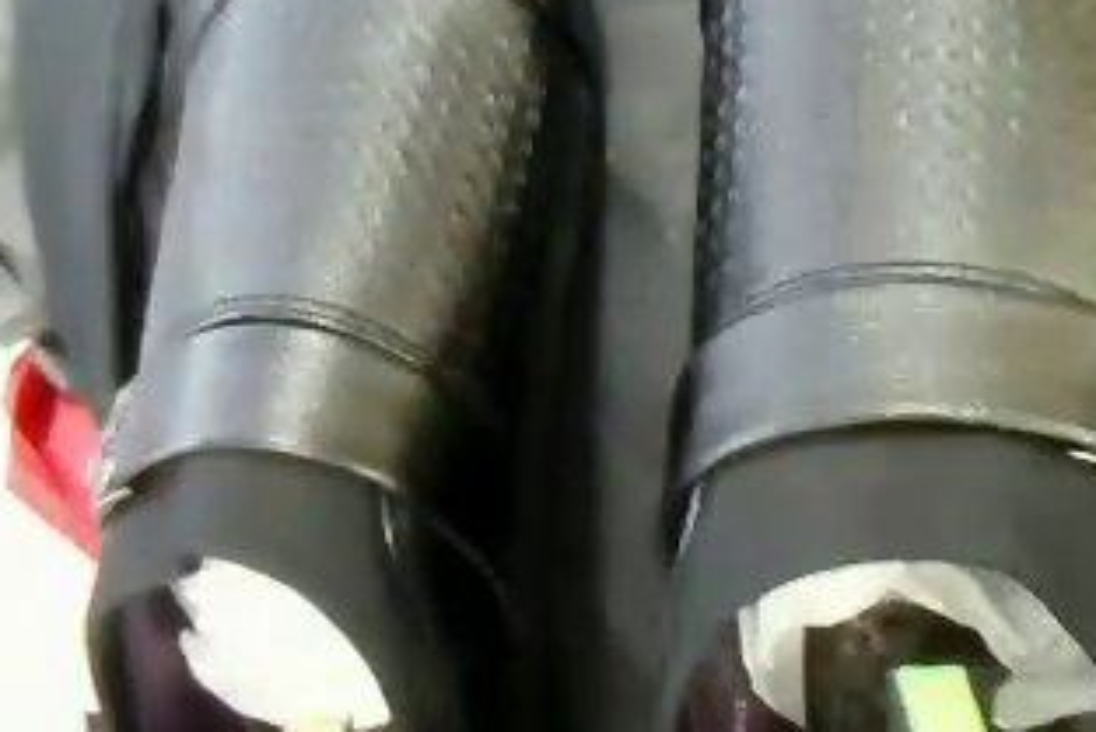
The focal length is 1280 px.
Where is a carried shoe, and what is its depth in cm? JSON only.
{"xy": [306, 478], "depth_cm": 17.8}
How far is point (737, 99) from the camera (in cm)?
18.4
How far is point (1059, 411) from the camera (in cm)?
14.5
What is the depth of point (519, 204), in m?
0.21
